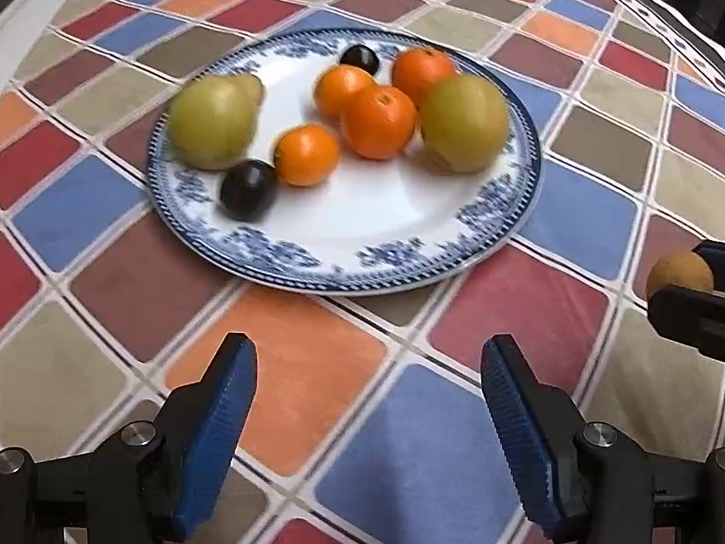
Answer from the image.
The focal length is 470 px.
1. which way does the speckled tan round fruit near <465, 116> move in the image to get to the blue-patterned white plate near <384, 226>, up or down?
[a] up
[b] down
[b] down
2. With the gripper fingers opening to 3 cm, is the speckled tan round fruit near <465, 116> too wide to fit between them?
[a] No
[b] Yes
[b] Yes
